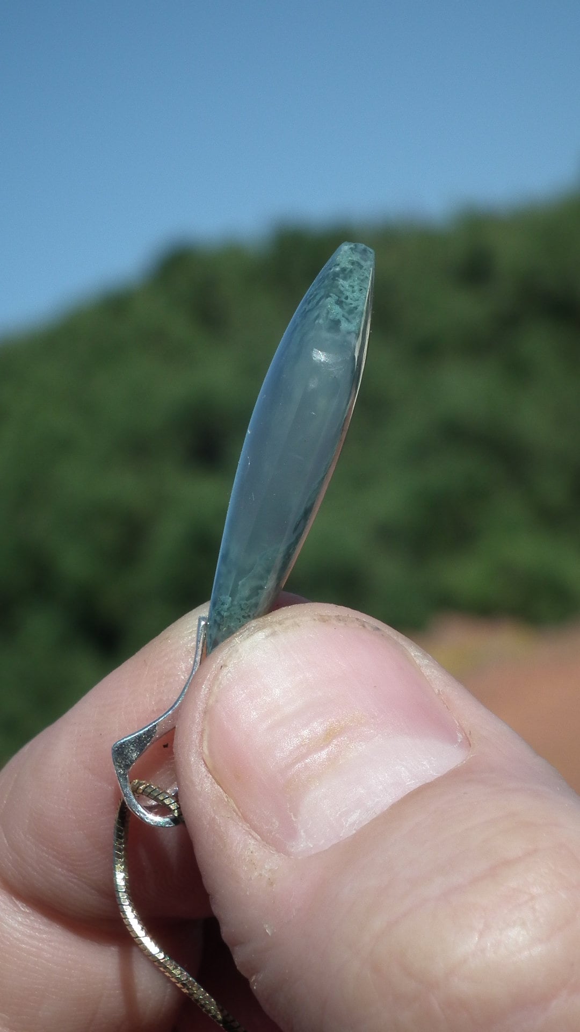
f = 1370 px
### Tell me the distance between the pendant located at (277, 471) and point (252, 628). I need it in cm. Answer in a sentence.
That's roughly 1.0 centimetres.

### Looking at this photo, what's the depth of the pendant, in cm? Tell me briefly.
Approximately 8.5 centimetres.

### Point (511, 821) is how far from the camera, in cm? Tell me briefly.
7.5 centimetres, roughly.

### How far apart are point (511, 821) and point (352, 344) in real space, point to point, in cm? Tell me briefly.
Best guess: 3.0 centimetres.

### Need depth of point (496, 871) from the camera. I need it in cm. Tell me briefly.
Maybe 7.2 centimetres.

